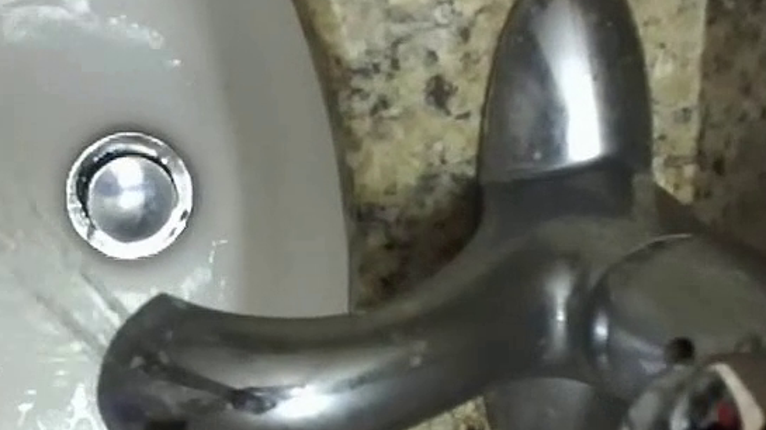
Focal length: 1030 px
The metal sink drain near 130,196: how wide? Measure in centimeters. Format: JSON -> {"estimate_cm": 5.2}
